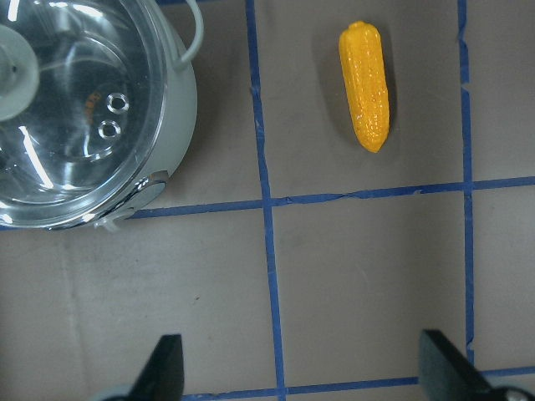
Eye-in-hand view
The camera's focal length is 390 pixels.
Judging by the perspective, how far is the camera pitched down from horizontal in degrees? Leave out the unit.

83

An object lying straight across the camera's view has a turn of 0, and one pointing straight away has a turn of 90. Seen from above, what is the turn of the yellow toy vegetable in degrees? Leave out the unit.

81

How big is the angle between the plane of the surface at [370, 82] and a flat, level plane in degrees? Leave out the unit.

2

